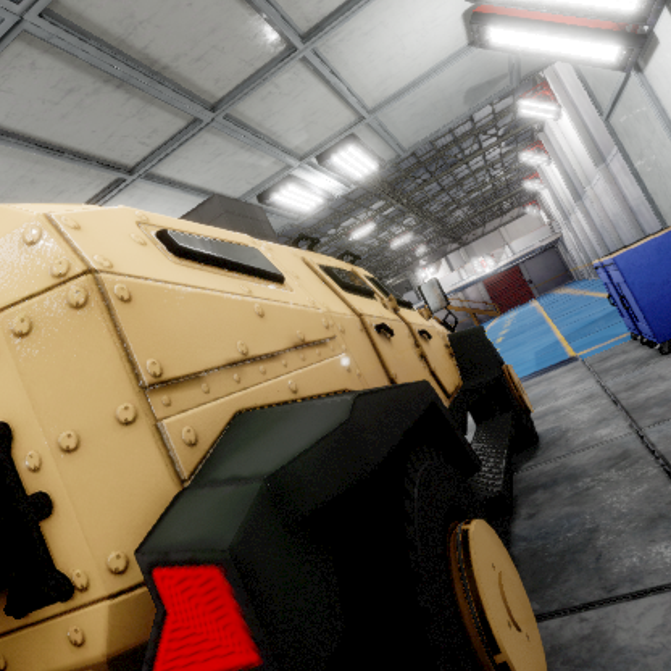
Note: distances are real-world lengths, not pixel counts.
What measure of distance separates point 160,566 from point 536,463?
3843mm

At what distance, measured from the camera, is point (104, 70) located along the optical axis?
146 inches

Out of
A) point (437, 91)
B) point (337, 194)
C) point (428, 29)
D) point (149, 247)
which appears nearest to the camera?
point (149, 247)

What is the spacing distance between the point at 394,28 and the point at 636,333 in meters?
4.76

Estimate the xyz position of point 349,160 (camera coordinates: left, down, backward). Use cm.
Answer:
(-19, -247, -722)

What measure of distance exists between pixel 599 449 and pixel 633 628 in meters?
2.09

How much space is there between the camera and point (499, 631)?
1.35 m

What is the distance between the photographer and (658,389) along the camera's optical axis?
4586 mm

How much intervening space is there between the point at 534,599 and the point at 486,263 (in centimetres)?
4194

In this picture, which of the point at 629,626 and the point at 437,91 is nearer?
the point at 629,626

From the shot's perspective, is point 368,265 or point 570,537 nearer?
point 570,537

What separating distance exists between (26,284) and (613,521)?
9.55 ft

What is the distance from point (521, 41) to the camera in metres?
5.23

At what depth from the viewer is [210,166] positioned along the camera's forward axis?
5.79 metres

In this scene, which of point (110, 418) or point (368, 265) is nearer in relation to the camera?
point (110, 418)

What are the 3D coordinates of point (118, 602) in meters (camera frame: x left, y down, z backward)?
(0.45, 0.55, -1.06)

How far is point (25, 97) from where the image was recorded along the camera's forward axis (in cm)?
361

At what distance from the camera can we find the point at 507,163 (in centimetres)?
3348

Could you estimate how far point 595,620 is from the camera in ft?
6.88

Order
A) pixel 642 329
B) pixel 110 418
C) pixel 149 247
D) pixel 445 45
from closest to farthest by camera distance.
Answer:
pixel 110 418
pixel 149 247
pixel 445 45
pixel 642 329

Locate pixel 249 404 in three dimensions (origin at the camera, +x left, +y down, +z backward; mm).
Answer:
(236, 185, -1402)

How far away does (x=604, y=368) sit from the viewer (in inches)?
251

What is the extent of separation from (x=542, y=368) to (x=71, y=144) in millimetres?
8382
